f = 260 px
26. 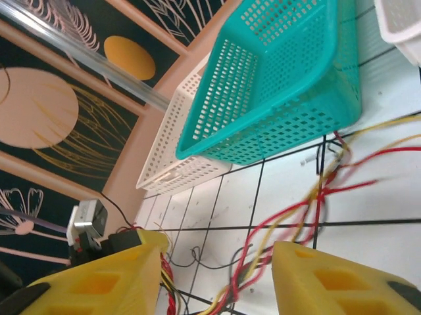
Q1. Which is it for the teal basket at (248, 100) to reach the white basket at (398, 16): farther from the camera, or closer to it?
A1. closer

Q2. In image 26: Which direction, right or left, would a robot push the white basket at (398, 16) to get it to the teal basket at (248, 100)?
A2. left

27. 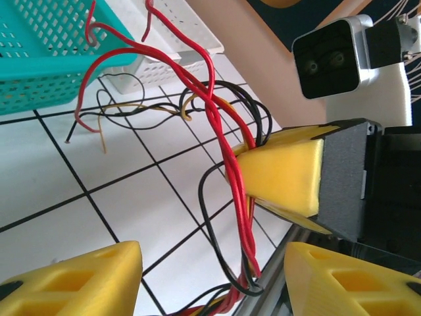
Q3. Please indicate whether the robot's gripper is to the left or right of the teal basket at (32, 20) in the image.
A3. right

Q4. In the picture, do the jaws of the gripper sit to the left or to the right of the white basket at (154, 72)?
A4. right

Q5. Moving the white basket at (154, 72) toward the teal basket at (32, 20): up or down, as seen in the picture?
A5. up

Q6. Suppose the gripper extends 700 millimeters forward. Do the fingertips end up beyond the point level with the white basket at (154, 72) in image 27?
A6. yep

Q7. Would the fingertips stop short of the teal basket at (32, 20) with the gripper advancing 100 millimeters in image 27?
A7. yep

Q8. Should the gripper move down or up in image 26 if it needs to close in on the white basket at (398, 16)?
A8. up

